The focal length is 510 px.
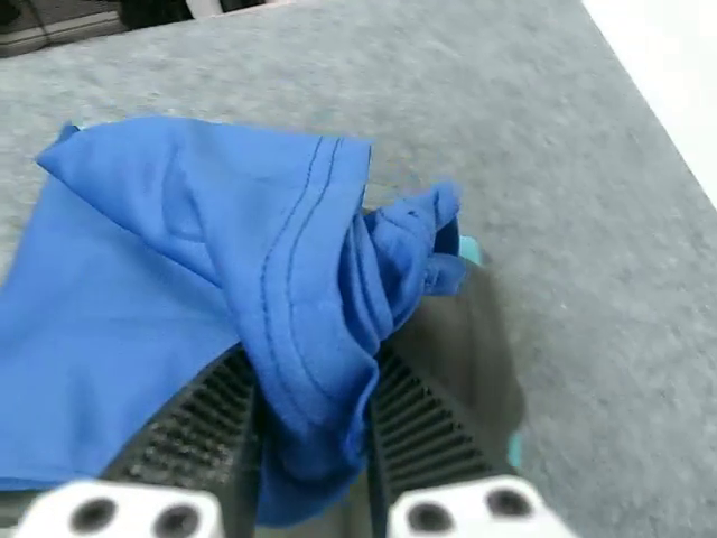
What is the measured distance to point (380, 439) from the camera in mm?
94

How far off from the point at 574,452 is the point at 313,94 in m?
0.25

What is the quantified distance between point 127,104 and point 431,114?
183 mm

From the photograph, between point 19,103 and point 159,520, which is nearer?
point 159,520

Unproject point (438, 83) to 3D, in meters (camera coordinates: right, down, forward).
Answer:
(0.055, -0.114, 0.325)

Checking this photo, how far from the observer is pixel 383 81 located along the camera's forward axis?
322 mm

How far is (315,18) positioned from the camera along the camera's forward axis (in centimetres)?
33.2

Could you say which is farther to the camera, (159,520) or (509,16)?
(509,16)

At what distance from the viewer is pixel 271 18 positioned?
1.084ft

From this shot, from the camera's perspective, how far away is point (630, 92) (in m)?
0.33

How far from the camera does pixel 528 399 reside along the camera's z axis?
0.27 meters

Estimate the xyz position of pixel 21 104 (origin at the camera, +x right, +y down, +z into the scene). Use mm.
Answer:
(-192, -92, 296)

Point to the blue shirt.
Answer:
[191, 246]

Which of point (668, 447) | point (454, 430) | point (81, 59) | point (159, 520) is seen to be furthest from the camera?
point (81, 59)

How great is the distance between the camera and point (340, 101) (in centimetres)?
31.5

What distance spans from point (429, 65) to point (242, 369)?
274 millimetres

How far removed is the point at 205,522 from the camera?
0.07 metres

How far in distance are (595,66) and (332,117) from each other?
17.9 centimetres
